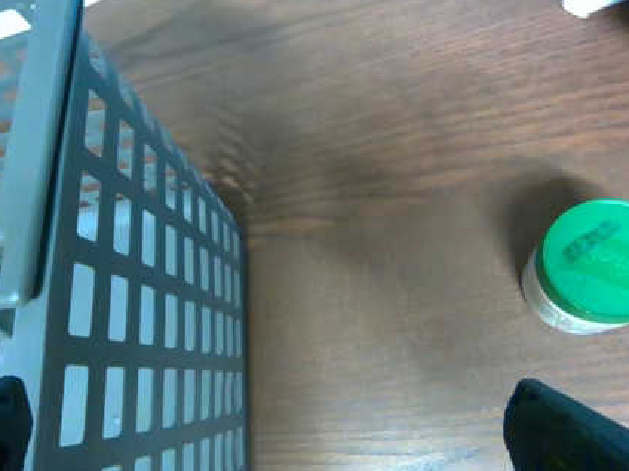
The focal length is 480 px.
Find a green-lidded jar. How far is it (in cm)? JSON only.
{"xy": [607, 265], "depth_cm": 25.1}
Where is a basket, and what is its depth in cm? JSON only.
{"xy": [3, 202], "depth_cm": 13.4}
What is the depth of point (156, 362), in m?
0.22
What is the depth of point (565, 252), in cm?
26.0
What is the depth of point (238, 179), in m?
0.44
